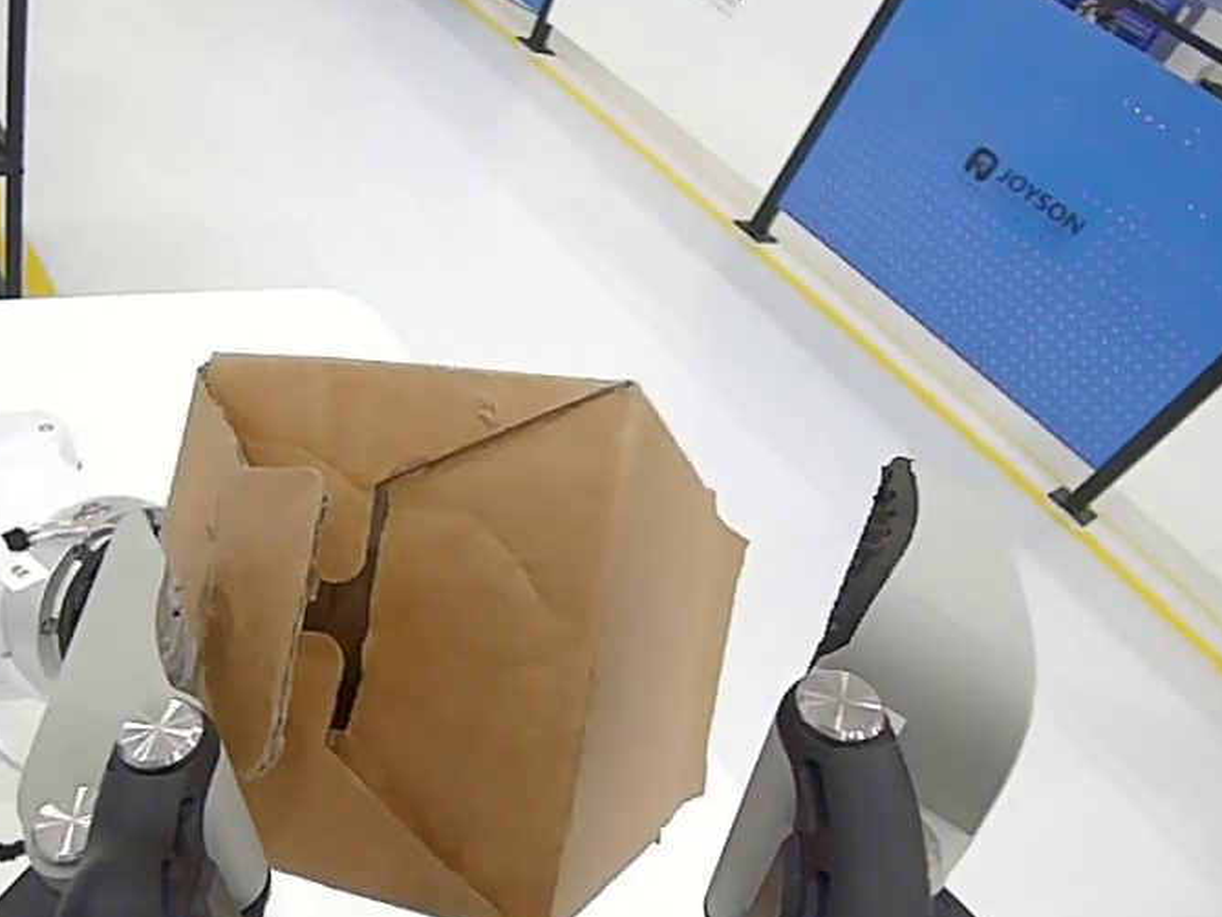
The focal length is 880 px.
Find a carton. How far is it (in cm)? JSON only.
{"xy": [460, 597], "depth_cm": 13.2}
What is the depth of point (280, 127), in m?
2.226
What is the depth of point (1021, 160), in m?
2.427
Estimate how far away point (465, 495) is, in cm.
13.3
